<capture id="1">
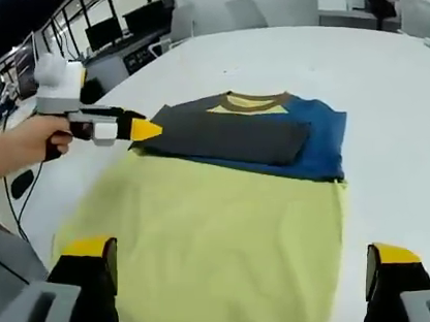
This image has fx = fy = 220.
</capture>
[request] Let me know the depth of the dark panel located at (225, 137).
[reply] I'd say 32.7 centimeters.
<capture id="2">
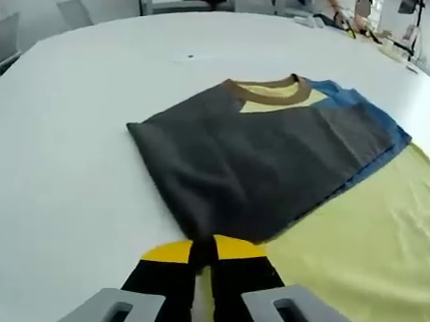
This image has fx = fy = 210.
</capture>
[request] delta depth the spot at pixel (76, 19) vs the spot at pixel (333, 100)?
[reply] Roughly 85.9 centimeters farther from the camera.
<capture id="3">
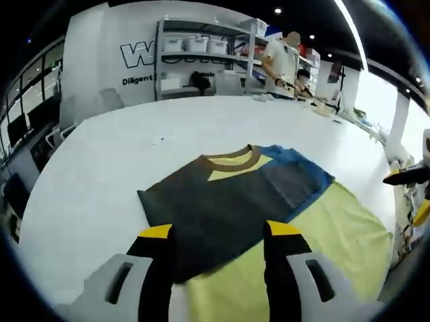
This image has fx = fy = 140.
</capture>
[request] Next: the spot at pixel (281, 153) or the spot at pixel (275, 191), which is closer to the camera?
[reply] Closer: the spot at pixel (275, 191)
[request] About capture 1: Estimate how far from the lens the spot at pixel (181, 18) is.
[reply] It's 190.2 centimeters away.
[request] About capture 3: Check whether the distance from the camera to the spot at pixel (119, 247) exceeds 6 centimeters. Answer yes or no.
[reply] yes
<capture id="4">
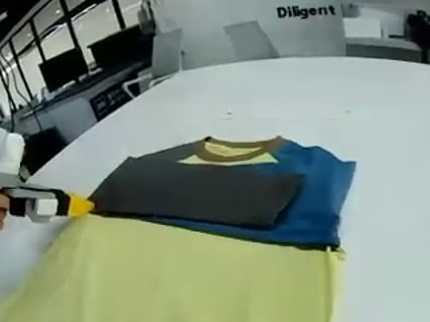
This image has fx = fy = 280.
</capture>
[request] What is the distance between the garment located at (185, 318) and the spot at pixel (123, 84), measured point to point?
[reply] About 244.6 centimeters.
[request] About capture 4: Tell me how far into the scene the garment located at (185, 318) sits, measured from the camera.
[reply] Estimated at 19.6 centimeters.
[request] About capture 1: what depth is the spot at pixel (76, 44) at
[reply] I'd say 413.2 centimeters.
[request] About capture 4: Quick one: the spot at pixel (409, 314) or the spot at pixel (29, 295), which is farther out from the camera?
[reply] The spot at pixel (29, 295) is further away.
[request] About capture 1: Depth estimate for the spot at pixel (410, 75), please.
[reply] About 33.6 centimeters from the camera.
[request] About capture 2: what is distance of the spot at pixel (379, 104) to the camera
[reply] Maybe 29.8 centimeters.
